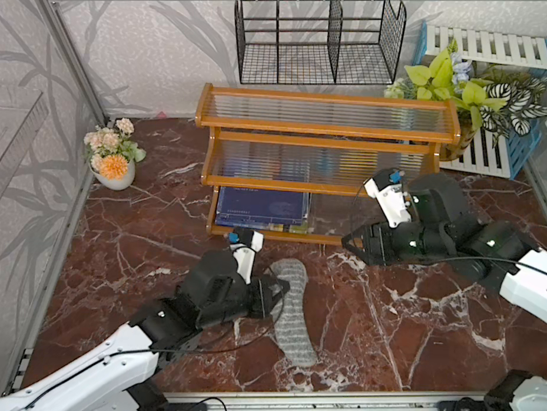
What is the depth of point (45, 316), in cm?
88.0
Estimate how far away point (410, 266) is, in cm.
94.9
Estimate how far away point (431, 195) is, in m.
0.585
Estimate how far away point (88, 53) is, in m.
1.105
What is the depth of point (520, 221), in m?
1.020
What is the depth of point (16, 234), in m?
0.907
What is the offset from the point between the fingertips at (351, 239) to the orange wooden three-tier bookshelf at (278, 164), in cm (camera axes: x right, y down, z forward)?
-13.6, -12.3, 31.7
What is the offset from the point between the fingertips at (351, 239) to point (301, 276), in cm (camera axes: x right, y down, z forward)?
-8.5, 8.1, 6.2
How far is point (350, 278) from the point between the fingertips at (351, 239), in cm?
20.9
